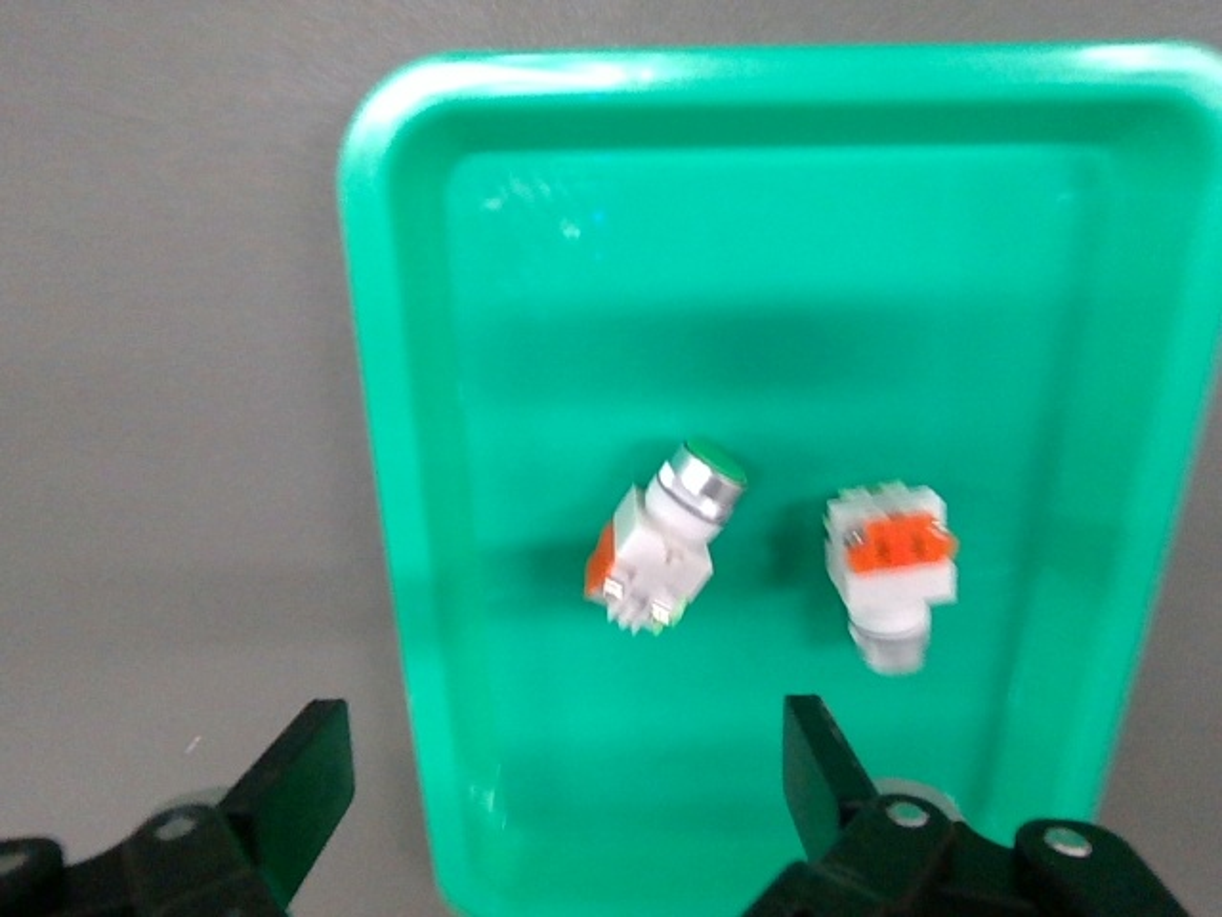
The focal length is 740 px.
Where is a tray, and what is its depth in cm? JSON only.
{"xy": [764, 285], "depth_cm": 24.6}
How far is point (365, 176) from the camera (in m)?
0.21
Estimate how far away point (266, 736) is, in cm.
31.0
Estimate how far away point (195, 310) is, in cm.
24.8
